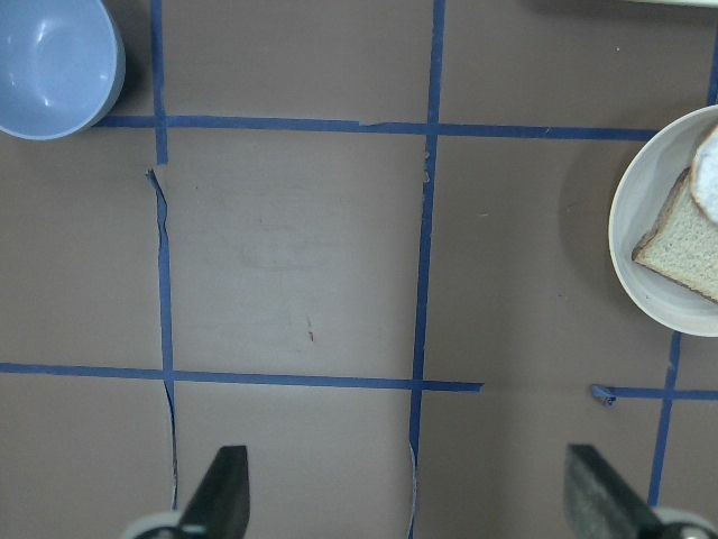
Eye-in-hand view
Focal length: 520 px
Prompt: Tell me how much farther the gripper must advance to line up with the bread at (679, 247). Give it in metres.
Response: approximately 0.301 m

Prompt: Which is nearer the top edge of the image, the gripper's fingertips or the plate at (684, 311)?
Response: the plate at (684, 311)

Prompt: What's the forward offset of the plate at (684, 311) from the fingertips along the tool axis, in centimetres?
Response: approximately 31.5 cm

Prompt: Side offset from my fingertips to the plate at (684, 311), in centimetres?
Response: 27.9 cm right

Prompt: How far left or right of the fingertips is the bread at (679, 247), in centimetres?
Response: 26.1 cm right

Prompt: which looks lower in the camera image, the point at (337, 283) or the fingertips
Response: the fingertips

